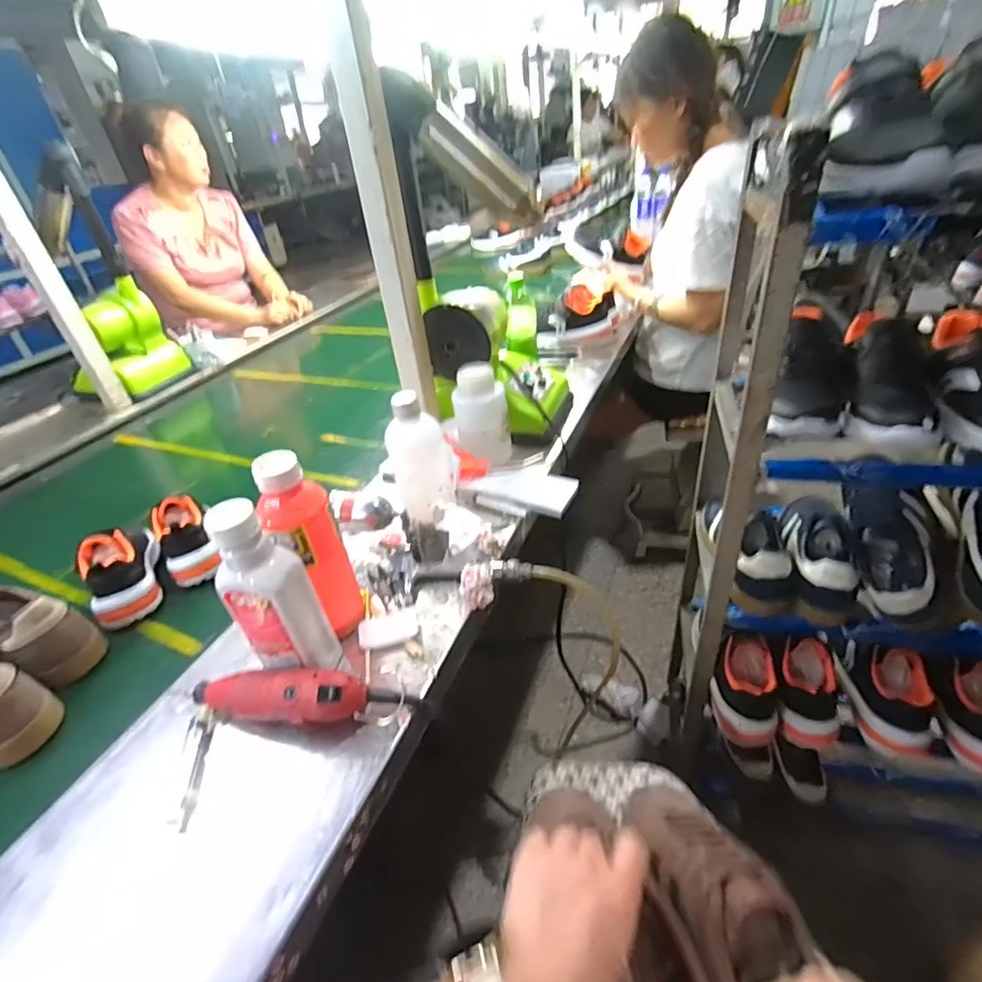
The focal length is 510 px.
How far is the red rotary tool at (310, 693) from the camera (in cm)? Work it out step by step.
Edges: (192, 699), (424, 700)
Physical span across the line of sight ≈ 21.6 cm
Span in pixels = √((424 - 192)² + (700 - 699)²) = 232 px
Depth = focal length · physical span / span in pixels = 510 · 21.6 / 232 = 47.5 cm
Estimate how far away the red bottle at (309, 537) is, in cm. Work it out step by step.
Edges: (255, 459), (364, 617)
Physical span across the line of sight ≈ 19.7 cm
Span in pixels = √((364 - 255)² + (617 - 459)²) = 192 px
Depth = focal length · physical span / span in pixels = 510 · 19.7 / 192 = 52.3 cm
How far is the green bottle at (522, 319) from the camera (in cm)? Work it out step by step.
Edges: (520, 270), (522, 353)
Physical span across the line of sight ≈ 15.8 cm
Span in pixels = √((522 - 520)² + (353 - 270)²) = 83 px
Depth = focal length · physical span / span in pixels = 510 · 15.8 / 83 = 97.1 cm
